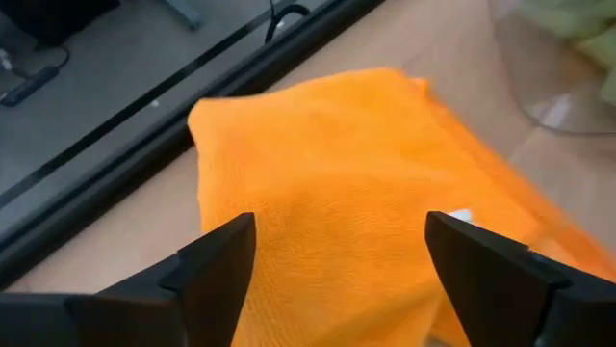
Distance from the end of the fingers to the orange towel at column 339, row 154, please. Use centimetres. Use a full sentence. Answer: The distance from the fingertips to the orange towel is 7.0 centimetres.
